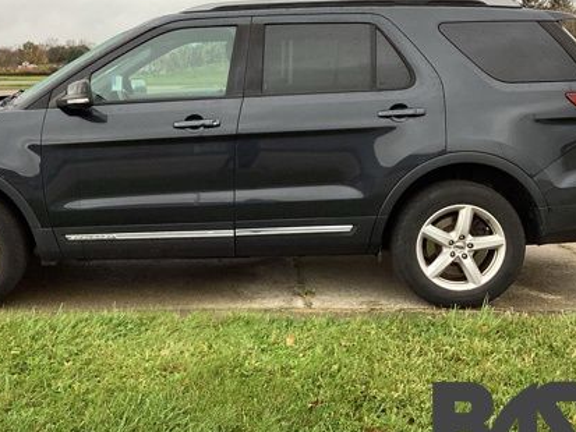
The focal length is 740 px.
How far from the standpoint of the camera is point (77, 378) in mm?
3254

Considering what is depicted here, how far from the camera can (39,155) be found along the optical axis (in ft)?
13.7

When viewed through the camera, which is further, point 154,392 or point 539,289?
point 539,289

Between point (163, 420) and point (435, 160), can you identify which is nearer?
point (163, 420)

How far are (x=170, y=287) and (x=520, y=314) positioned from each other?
2.17 m

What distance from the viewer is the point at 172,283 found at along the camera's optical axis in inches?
196

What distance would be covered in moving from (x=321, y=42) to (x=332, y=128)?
0.55 meters

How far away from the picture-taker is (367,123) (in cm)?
428

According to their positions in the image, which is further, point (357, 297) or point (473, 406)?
point (357, 297)

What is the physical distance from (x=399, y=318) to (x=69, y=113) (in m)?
2.19

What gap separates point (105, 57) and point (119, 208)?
0.89m

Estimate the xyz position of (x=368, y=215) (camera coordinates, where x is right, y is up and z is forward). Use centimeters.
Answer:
(47, 0, 437)

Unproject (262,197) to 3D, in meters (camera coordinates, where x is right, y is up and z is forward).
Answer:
(-0.15, 0.11, 4.31)

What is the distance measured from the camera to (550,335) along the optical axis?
382cm

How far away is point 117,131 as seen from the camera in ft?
13.7

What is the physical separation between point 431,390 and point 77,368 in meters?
1.58

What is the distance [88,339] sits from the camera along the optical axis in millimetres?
3678

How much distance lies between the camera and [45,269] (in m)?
5.28

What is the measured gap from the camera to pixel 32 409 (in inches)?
117

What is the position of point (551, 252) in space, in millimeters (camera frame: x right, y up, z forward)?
(2038, -285, 5941)

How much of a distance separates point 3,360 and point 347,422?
1643 mm
